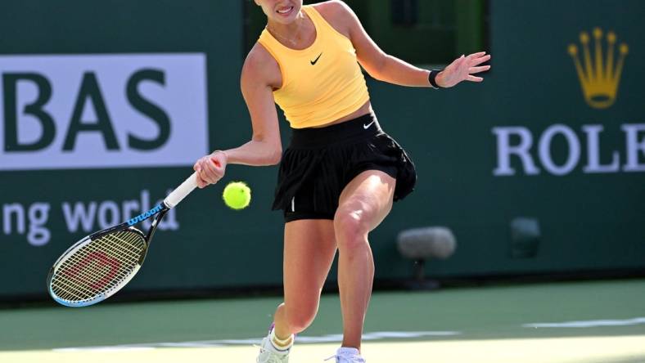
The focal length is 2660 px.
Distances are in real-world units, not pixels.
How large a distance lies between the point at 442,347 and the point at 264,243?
13.4ft

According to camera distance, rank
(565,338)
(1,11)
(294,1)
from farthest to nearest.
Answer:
(1,11), (565,338), (294,1)

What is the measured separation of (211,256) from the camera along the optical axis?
593 inches

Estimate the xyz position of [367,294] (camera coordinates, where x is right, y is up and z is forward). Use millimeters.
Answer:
(140, -356, 8336)

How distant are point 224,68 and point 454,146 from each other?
4.92 feet

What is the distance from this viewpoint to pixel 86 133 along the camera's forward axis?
14617 mm

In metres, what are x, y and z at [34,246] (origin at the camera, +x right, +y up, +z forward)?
(-1.58, -0.36, 14.59)

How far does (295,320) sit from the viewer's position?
8.92 m

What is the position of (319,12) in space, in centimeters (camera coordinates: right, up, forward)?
(-1, 57, 902)

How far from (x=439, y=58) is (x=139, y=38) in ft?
6.00

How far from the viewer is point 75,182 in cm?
1466

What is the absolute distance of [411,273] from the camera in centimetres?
1556

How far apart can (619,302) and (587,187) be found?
183 centimetres

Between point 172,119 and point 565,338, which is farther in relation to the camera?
point 172,119

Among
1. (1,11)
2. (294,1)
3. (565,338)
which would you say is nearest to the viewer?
(294,1)

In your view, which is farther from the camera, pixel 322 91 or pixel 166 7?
pixel 166 7

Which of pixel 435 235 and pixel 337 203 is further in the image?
pixel 435 235

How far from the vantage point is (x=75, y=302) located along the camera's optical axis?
28.6 ft

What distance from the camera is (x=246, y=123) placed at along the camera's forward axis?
1498cm

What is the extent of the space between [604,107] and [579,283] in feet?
3.54

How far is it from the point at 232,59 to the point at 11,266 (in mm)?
1712

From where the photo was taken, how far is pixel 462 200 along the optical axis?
15.6 metres

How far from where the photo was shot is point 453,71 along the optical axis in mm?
8906
